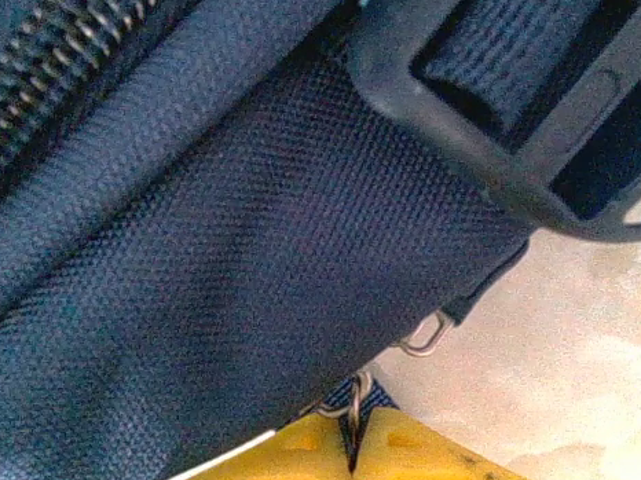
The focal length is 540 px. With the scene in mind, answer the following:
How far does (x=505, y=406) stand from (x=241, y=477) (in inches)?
2.35

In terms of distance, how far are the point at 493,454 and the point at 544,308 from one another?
3.1 cm

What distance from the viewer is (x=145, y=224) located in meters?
0.062

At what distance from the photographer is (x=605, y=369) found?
0.103 metres

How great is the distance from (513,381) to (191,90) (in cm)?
8.5

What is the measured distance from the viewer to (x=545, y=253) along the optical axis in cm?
10.6

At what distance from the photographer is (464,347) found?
109 mm

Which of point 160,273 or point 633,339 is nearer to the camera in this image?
point 160,273

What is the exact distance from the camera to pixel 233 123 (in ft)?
0.200

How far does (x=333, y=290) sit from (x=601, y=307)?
0.208 feet

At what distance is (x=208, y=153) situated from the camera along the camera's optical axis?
0.201ft

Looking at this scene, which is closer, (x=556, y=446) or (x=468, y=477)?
(x=468, y=477)

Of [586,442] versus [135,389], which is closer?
[135,389]

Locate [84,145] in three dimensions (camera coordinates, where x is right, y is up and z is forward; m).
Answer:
(-0.024, 0.010, 0.057)

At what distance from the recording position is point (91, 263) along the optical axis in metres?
0.062

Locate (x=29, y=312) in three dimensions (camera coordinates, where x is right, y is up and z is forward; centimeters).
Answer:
(-3.3, -0.8, 6.2)

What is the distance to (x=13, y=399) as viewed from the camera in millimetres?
63

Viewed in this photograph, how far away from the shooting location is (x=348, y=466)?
7.4 cm

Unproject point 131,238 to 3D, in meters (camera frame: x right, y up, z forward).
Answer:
(-0.021, 0.000, 0.062)

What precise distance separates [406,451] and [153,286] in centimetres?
4.2

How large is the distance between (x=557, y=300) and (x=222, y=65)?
0.082 metres
